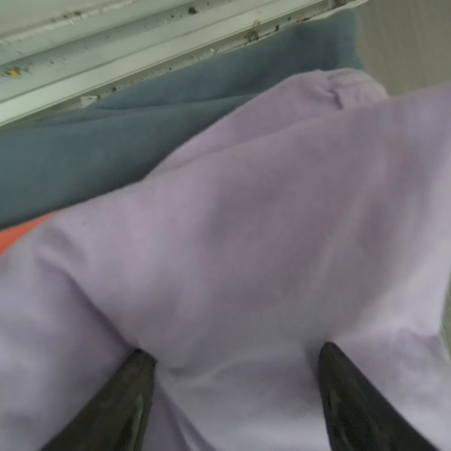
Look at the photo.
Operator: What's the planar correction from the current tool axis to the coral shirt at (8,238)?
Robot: left by 3.2 in; up by 1.6 in
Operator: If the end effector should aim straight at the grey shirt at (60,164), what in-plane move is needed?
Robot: left by 2.7 in; up by 2.3 in
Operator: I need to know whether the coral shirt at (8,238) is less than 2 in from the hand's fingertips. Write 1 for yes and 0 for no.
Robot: 0
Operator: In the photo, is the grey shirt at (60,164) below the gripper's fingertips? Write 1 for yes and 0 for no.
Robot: 0
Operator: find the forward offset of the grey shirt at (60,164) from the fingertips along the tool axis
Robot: approximately 1.6 in
